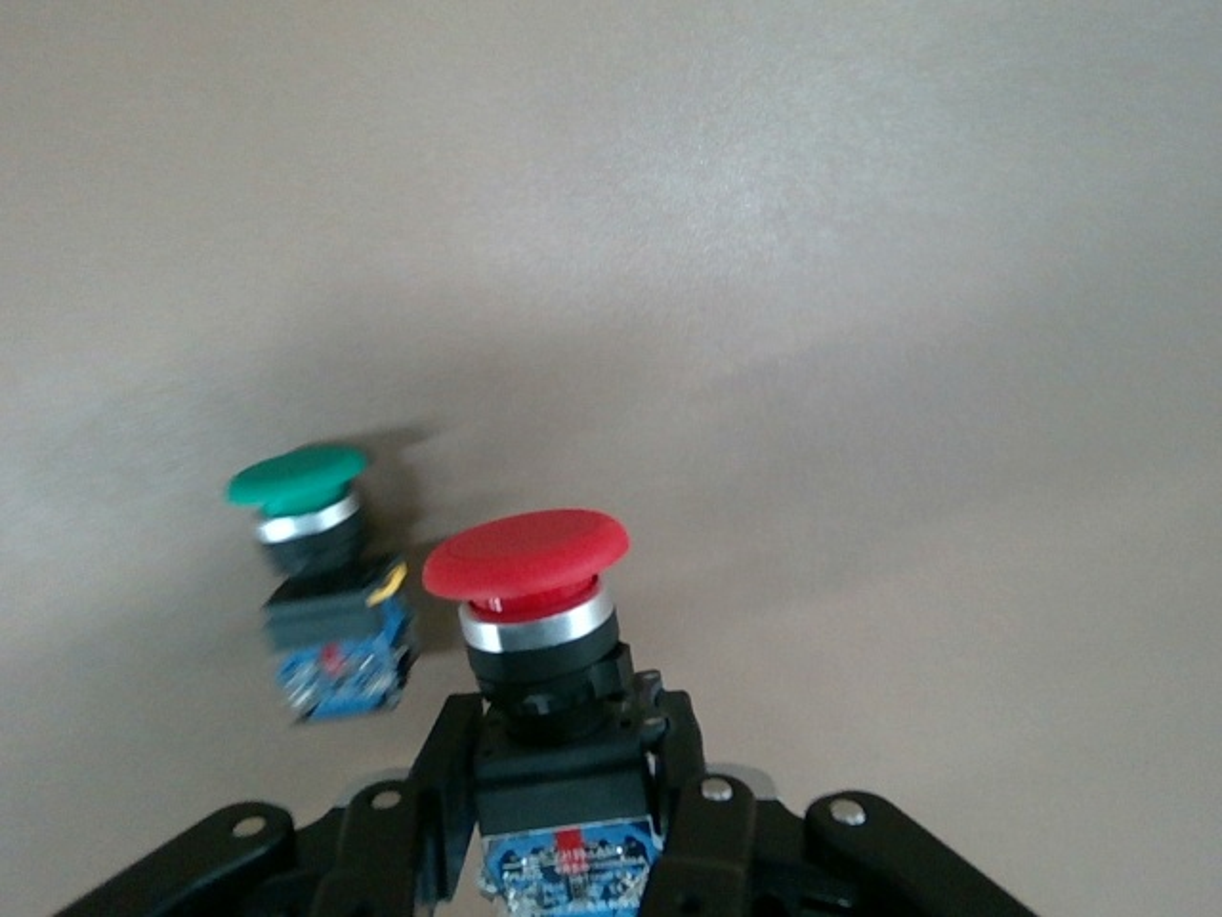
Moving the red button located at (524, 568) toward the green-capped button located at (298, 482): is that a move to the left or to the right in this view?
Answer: left
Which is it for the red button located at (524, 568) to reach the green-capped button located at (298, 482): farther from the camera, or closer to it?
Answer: farther
